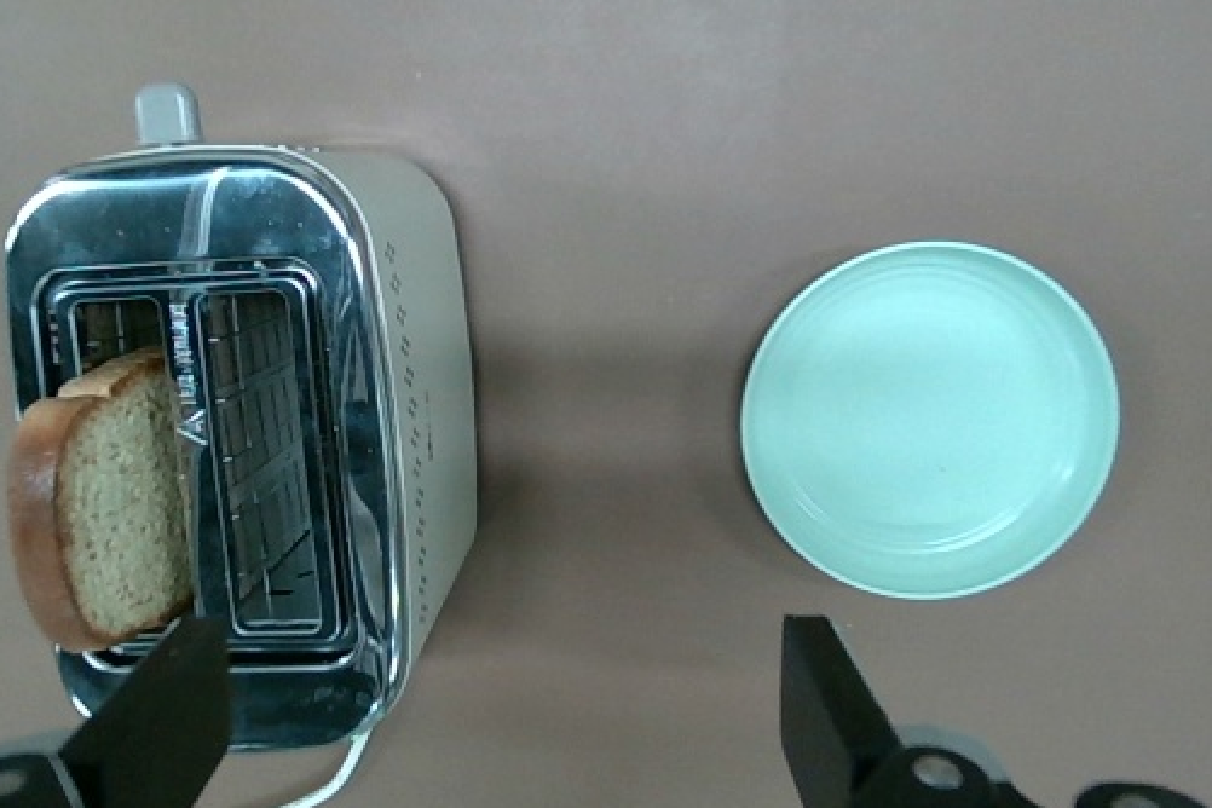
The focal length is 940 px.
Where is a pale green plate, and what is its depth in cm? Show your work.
Position in the image: (932, 414)
Endpoints: (741, 420), (1118, 420)
Span in pixels = 1118 - 741 = 377 px
True span: about 19.9 cm
Distance = focal length * true span / span in pixels = 940 * 19.9 / 377 = 49.6 cm
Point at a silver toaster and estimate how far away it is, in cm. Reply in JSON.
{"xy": [405, 414], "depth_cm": 37.9}
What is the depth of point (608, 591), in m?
0.55
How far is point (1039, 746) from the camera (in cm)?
54.1
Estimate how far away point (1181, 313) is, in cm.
50.2
